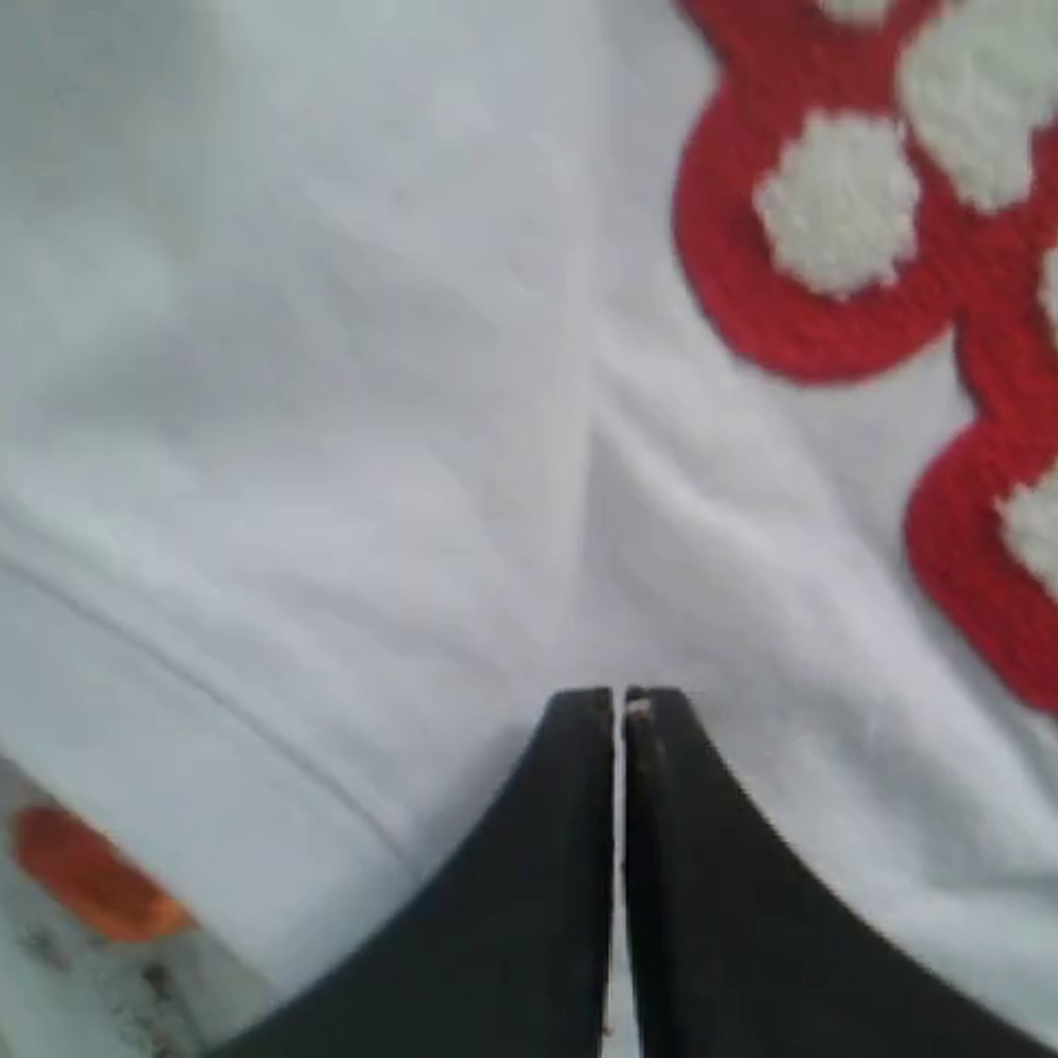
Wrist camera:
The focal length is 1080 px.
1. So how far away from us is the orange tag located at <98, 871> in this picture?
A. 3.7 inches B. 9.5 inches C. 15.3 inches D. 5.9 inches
D
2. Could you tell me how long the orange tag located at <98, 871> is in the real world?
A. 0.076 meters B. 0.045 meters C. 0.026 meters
C
